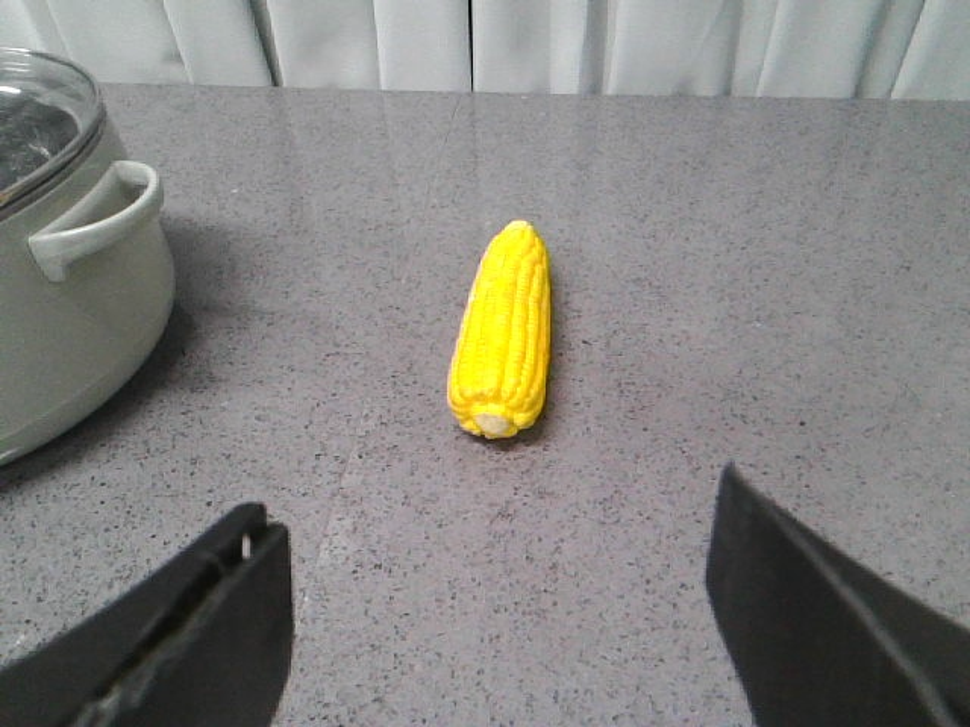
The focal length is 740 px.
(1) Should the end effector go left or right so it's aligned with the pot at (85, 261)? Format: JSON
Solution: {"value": "left"}
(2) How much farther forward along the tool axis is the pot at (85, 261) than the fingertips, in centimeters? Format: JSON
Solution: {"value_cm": 24.8}
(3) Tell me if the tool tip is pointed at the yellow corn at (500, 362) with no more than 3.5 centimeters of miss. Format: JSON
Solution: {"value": false}
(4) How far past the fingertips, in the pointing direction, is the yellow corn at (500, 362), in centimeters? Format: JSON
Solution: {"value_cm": 25.1}
